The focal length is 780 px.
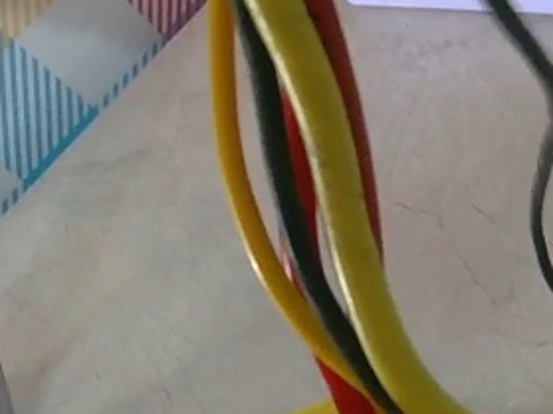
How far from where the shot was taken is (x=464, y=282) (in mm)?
319

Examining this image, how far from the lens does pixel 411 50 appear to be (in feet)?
1.415

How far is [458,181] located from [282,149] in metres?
0.303

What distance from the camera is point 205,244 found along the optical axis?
45.0cm

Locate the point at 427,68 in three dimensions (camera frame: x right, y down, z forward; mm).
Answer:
(82, -75, 413)

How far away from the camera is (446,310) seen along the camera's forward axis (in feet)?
1.041

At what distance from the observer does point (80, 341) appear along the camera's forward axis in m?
0.473

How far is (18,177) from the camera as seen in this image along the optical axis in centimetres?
69.3

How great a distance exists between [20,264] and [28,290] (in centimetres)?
3.7

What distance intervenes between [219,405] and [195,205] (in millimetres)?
145

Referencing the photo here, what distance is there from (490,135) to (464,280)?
0.076m

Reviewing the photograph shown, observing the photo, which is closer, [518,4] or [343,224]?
[343,224]

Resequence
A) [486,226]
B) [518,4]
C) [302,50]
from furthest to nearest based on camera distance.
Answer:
[518,4], [486,226], [302,50]

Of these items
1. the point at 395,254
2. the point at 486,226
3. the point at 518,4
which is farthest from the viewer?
the point at 518,4

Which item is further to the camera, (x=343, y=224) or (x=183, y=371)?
(x=183, y=371)

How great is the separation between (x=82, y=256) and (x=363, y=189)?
19.11 inches

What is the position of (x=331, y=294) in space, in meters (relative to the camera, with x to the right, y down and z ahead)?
(0.005, 0.007, 0.066)

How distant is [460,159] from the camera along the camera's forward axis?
360 millimetres

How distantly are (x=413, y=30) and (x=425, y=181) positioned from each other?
11.7cm

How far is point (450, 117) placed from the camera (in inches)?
14.95

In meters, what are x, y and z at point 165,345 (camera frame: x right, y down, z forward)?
(-0.057, 0.072, 0.421)

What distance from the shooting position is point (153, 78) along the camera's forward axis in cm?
62.2
